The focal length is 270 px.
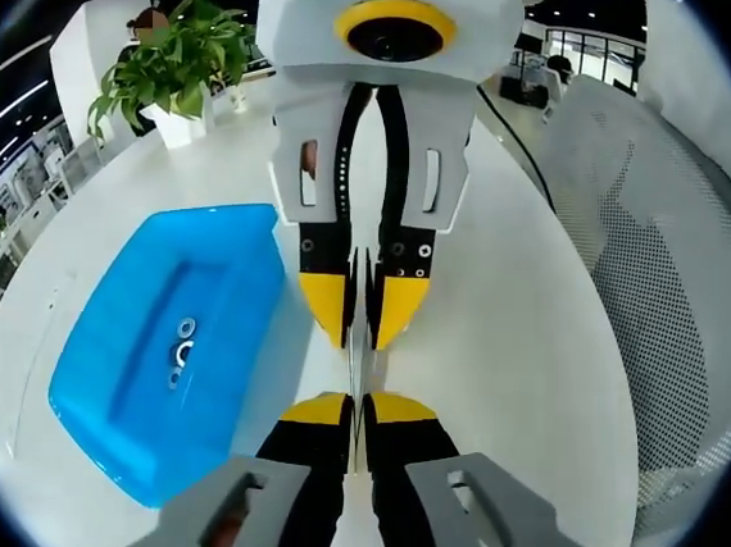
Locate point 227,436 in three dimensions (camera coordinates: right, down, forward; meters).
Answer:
(-0.068, 0.082, 0.105)

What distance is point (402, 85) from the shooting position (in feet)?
0.274

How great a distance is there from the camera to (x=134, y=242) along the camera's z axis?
0.144 meters

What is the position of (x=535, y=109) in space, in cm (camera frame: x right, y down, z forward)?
(319.6, -302.4, 361.1)

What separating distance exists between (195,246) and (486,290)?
0.212 meters

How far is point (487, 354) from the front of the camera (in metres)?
0.137

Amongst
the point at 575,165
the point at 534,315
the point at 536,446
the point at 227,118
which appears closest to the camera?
the point at 536,446

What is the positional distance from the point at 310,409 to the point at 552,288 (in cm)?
17.5

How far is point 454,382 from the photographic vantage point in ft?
0.421

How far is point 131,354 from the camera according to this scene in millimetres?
133

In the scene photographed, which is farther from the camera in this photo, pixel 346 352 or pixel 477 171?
pixel 477 171

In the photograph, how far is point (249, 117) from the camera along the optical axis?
1.709 ft

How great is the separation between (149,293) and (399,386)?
189 millimetres

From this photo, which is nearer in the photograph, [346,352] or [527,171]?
[346,352]

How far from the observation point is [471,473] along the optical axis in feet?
0.160

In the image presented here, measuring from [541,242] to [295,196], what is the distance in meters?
0.198

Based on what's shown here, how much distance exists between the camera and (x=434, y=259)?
186 mm

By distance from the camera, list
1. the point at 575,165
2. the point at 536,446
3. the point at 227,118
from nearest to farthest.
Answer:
the point at 536,446 < the point at 575,165 < the point at 227,118

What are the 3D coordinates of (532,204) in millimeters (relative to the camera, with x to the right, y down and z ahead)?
(169, -69, 230)

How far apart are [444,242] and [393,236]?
9.9cm

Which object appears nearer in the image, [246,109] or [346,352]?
[346,352]

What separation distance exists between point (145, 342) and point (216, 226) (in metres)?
0.102

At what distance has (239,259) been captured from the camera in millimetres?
121
